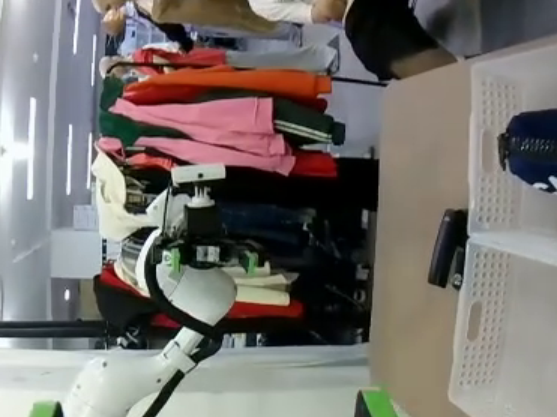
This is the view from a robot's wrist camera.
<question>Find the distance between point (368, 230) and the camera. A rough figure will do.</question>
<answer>The depth is 343 cm.</answer>
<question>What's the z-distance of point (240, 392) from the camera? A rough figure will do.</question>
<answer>Depth: 197 cm.</answer>
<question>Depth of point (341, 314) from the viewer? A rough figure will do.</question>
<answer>About 293 cm.</answer>
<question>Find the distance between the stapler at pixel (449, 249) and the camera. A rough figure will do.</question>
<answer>That's 76 cm.</answer>
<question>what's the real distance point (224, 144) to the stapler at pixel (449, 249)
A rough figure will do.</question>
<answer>That's roughly 124 cm.</answer>
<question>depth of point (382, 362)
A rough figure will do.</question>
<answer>Its depth is about 103 cm.</answer>
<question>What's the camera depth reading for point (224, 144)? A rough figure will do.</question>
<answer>Approximately 188 cm.</answer>
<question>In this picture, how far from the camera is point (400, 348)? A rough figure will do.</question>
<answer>Its depth is about 96 cm.</answer>
